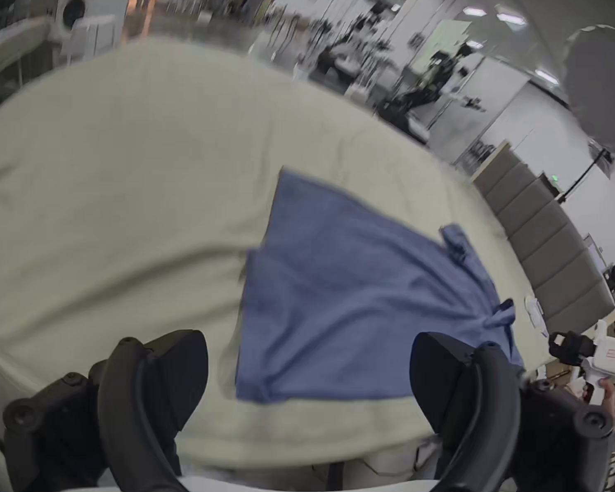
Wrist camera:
So how far away from us is the spot at (305, 64) in this picture (meters)? Round it. Answer: 3.2
So how far away from us is the spot at (474, 176) in this picture (meters)? Round it. Answer: 1.2
So how far away from us is the spot at (471, 121) in this picture (meters)? Round it. Answer: 2.3
So how far away from us is the spot at (309, 270) in this picture (meters)? Round it. Answer: 0.3
So how far away from us is the spot at (274, 45) in this picture (meters)? Round it. Answer: 3.4
So how far away from us is the spot at (489, 186) in this picture (meters)? Round it. Answer: 1.1
Say the depth of the spot at (133, 313). [meters] Round it. Answer: 0.2
